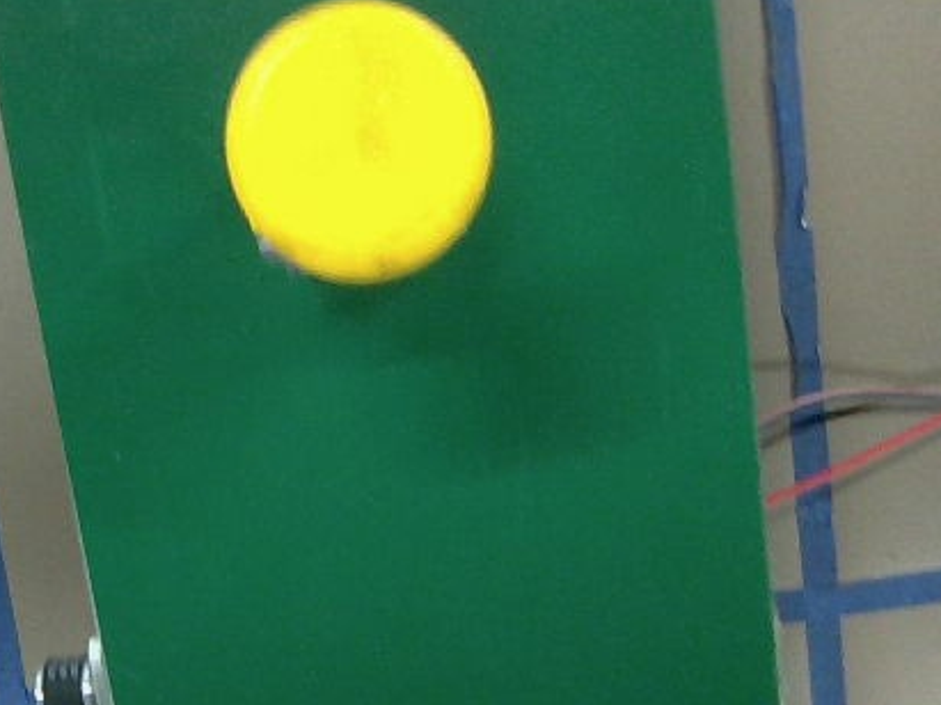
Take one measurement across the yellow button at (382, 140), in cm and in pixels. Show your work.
Actual size ≈ 4.7 cm
Opposite edges: (227, 140), (491, 140)
Apparent size = 491 − 227 = 264 px
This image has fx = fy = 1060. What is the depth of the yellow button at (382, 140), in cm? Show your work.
Distance from the camera = focal length × actual size / apparent size = 1060 × 4.7 / 264 = 18.9 cm
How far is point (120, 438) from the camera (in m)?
0.232
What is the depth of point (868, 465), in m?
0.299
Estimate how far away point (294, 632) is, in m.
0.239
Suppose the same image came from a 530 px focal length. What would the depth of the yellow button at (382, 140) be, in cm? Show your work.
Distance from the camera = focal length × actual size / apparent size = 530 × 4.7 / 264 = 9.4 cm
